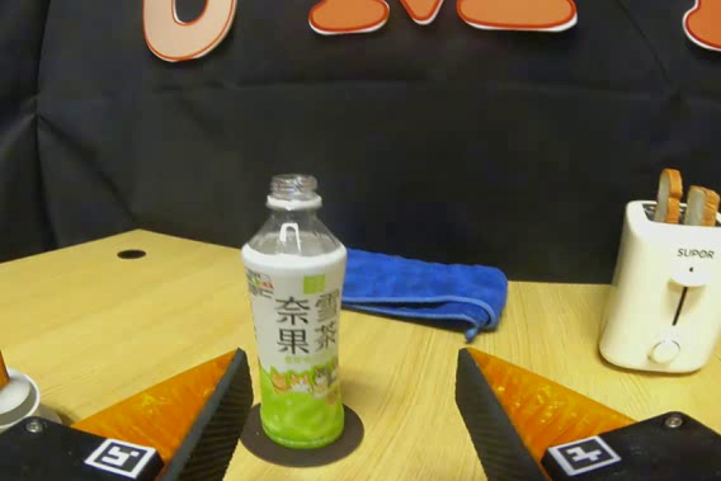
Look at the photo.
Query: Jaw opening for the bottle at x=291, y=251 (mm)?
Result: approximately 48 millimetres
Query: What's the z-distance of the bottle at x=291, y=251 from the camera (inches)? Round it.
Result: approximately 8 inches
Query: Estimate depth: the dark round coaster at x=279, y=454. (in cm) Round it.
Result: approximately 22 centimetres
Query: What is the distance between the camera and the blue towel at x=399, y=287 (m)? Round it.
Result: approximately 0.48 metres
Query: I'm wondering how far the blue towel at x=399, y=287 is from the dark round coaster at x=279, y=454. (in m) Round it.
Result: approximately 0.29 metres
